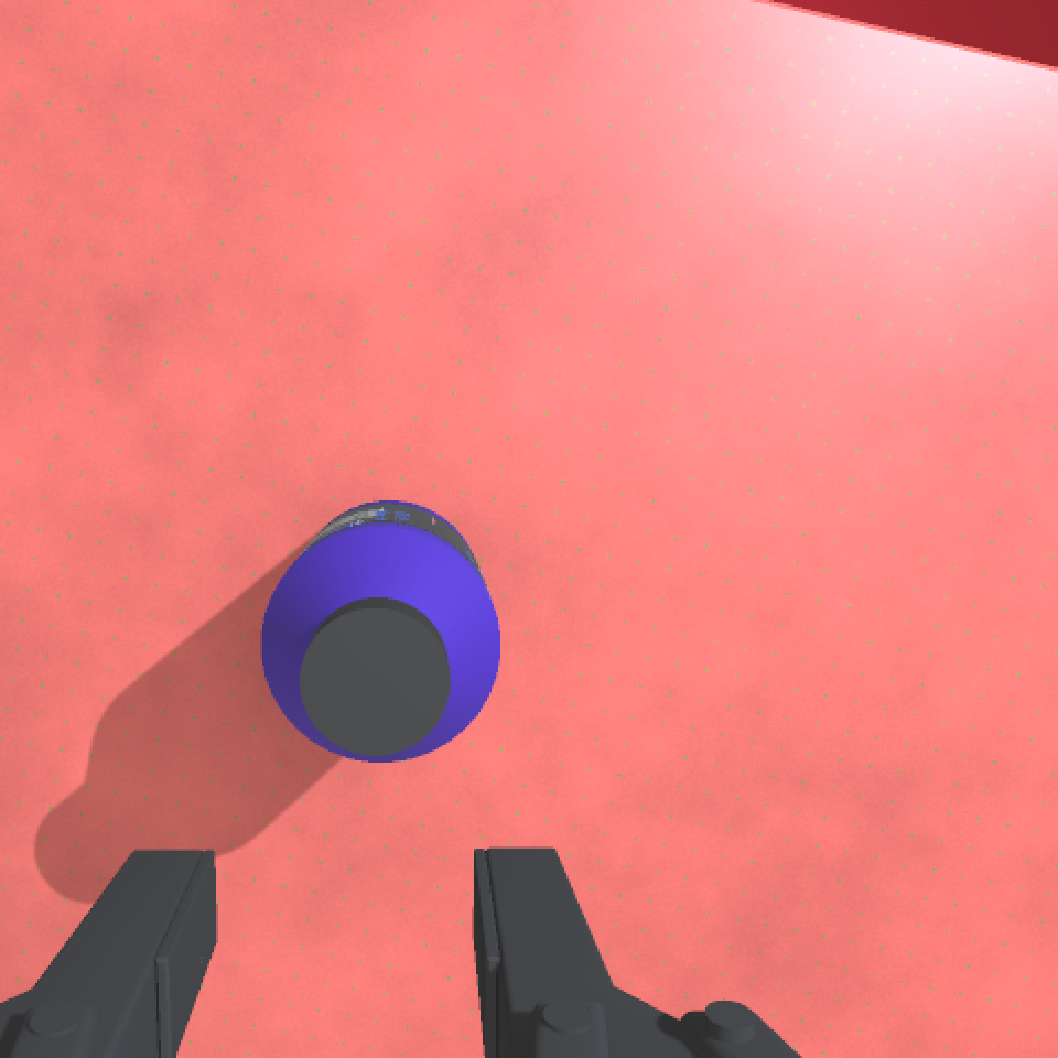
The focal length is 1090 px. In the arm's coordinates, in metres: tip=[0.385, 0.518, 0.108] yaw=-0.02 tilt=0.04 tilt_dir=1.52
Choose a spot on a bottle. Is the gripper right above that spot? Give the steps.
Bottle: pixel (382, 635)
Where the gripper would land: (369, 733)
Error right in the image ~ 0.003 m
Error up in the image ~ 0.020 m
Image right, in the arm's axes = (cos(yaw), sin(yaw)) = (cos(-0.02), sin(-0.02)) = (1.000, -0.020)
Image up, in the arm's axes = (-sin(yaw), cos(yaw)) = (0.020, 1.000)
Move = error right * image right + error up * image up = 0.003 * (1.000, -0.020) + 0.020 * (0.020, 1.000) = (0.003, 0.020) m
Goal = tip + move = (0.385, 0.518) + (0.003, 0.020) = (0.388, 0.538) m
Length of the move = sqrt(0.003**2 + 0.020**2) = 0.02022 m
Lined up (within 0.02 m)? 0.02022 >= 0.02, so no
